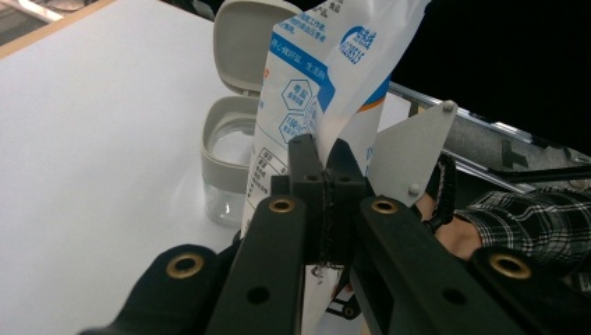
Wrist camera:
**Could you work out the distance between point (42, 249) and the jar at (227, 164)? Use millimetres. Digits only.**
185

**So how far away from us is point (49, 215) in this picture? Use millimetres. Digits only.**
273

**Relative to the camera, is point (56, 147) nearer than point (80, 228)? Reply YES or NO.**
NO

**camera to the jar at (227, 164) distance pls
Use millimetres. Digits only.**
220

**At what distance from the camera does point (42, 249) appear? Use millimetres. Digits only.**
255

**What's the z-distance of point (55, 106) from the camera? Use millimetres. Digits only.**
344

